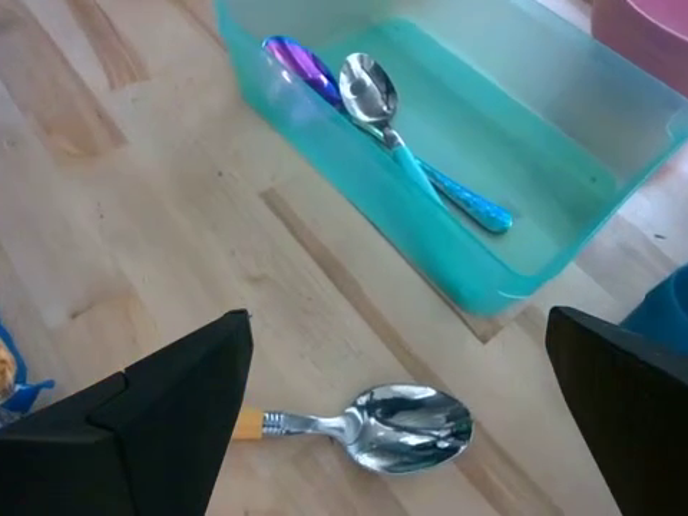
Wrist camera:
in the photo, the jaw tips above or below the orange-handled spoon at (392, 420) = above
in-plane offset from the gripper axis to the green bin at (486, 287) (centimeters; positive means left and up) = (-5, -4)
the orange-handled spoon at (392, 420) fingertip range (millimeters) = 121
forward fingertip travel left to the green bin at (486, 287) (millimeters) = 113
